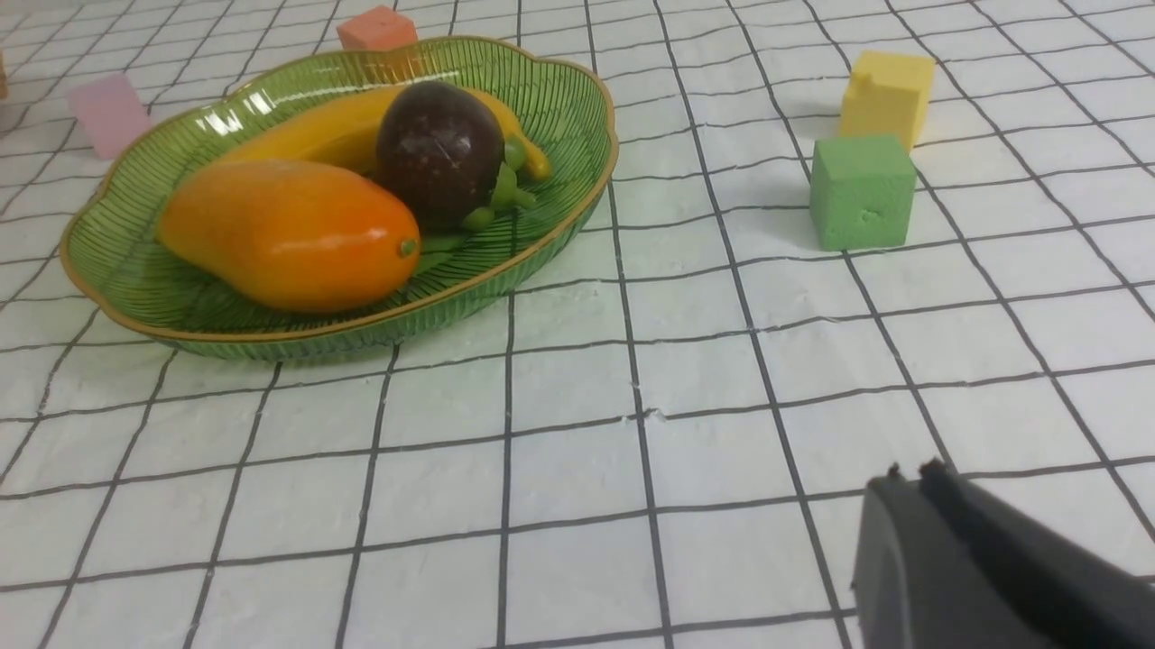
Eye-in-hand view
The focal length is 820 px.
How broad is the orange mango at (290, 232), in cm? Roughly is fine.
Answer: Approx. 6 centimetres
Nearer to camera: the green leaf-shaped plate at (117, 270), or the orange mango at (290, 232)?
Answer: The orange mango
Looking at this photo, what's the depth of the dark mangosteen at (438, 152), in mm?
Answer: Approx. 349 millimetres
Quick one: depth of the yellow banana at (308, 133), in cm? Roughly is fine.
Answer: Approx. 39 centimetres
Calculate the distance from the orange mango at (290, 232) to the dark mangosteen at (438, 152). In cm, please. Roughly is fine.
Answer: Approx. 8 centimetres
